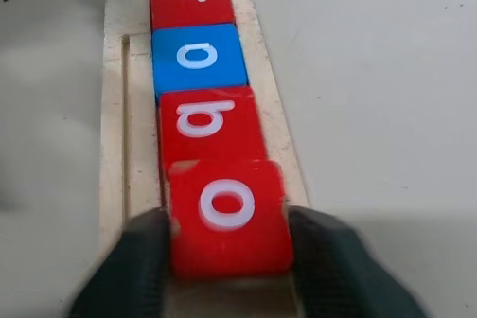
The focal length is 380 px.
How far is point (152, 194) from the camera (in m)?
0.115
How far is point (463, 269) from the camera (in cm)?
10.2
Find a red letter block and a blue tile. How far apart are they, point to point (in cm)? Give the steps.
Red letter block: at (230, 230), depth ~ 9.0 cm
Blue tile: at (194, 57), depth ~ 13.5 cm
Offset in the image plane ~ 5.7 cm
Depth offset = 13.5 - 9.0 = 4.5 cm
Distance = sqrt(offset in the image plane**2 + depth offset**2) = sqrt(5.7**2 + 4.5**2) = 7.3 cm
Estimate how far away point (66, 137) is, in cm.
13.1
